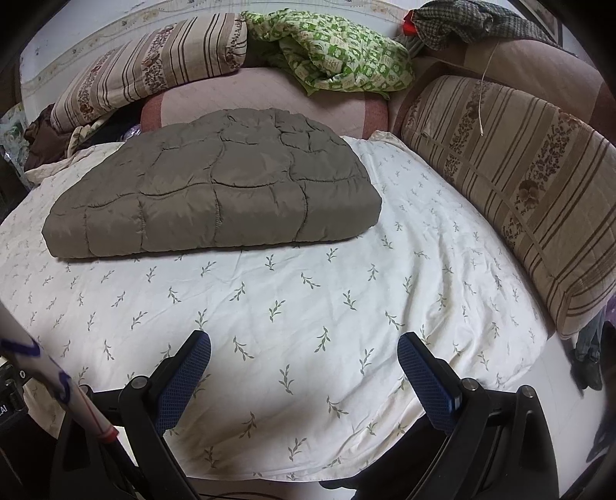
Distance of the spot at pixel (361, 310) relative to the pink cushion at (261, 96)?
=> 0.638 meters
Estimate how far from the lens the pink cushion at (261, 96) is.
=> 0.544 meters
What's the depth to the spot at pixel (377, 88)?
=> 0.537 meters
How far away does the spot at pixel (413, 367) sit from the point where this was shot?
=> 0.091 meters
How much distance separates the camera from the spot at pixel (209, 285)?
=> 0.254 meters
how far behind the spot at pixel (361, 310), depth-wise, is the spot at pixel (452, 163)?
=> 0.238 meters
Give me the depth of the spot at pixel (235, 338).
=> 0.213 meters
